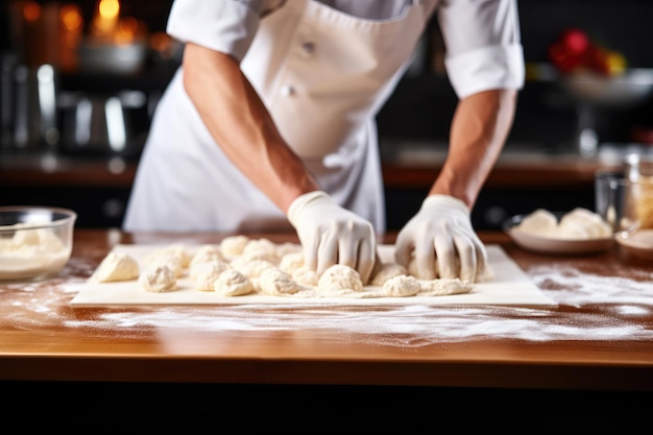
**Question:** Please tell me how long the baking mat is.
**Answer:** 57 centimetres

**Question:** Between the dough ball at x=583, y=225 and the raw dough at x=445, y=287, how far is it?
**Answer:** 32 centimetres

**Question:** Before I go further, how long is the ball of dough at x=116, y=268?
**Answer:** 6 centimetres

**Question:** Give me a length estimate for the dough ball at x=583, y=225.
**Answer:** 7 centimetres

